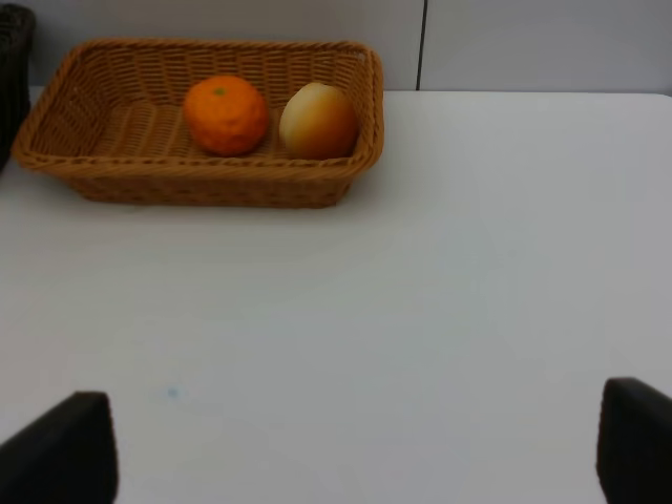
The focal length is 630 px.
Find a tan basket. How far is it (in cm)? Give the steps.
Location: (104, 174)
Edges: (26, 119), (383, 126)
Span in pixels = sqrt((383 - 26)^2 + (126 - 119)^2) = 357 px
Actual span: about 30.0 cm
Distance from the camera = focal length * actual span / span in pixels = 630 * 30.0 / 357 = 52.9 cm
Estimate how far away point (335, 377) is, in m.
0.438
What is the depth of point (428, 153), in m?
0.612
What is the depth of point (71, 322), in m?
0.473
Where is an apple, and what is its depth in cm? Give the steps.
Location: (317, 120)
Edges: (280, 121), (358, 121)
Span in pixels = 358 - 280 = 78 px
Actual span: about 6.9 cm
Distance from the camera = focal length * actual span / span in pixels = 630 * 6.9 / 78 = 55.7 cm
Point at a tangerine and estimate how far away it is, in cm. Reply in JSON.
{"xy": [226, 116], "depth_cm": 55.6}
